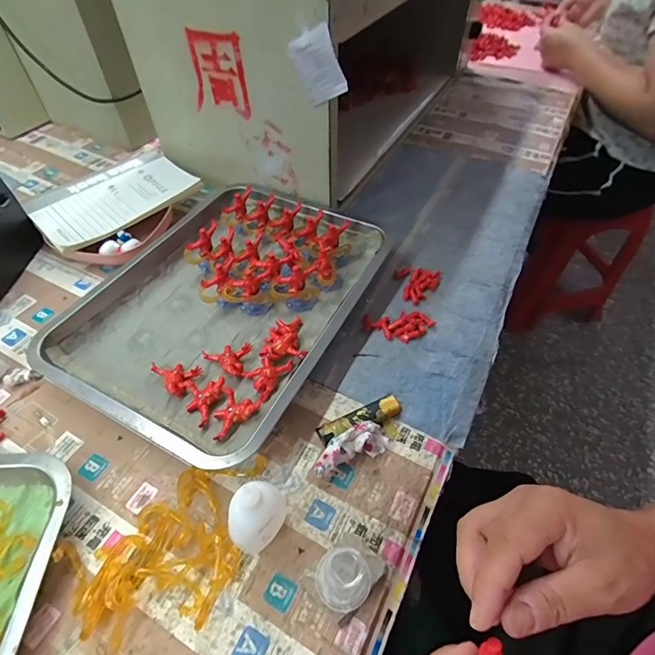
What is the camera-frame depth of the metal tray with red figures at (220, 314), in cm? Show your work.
Edge pixels: (281, 196), (128, 429)
Real span across the line of sight ≈ 30.7 cm
Apparent span = sqrt((281 - 128)^2 + (429 - 196)^2) = 279 px
Focal length ≈ 400 px
Distance from the camera = focal length * real span / apparent span = 400 * 30.7 / 279 = 44.0 cm
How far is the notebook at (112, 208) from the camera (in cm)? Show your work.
Edge pixels: (45, 239), (198, 177)
Real span across the line of sight ≈ 22.1 cm
Apparent span = sqrt((198 - 45)^2 + (239 - 177)^2) = 165 px
Distance from the camera = focal length * real span / apparent span = 400 * 22.1 / 165 = 53.6 cm
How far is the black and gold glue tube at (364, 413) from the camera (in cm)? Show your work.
Edge pixels: (320, 440), (400, 403)
Real span across the line of sight ≈ 8.1 cm
Apparent span = sqrt((400 - 320)^2 + (440 - 403)^2) = 88 px
Distance from the camera = focal length * real span / apparent span = 400 * 8.1 / 88 = 36.8 cm
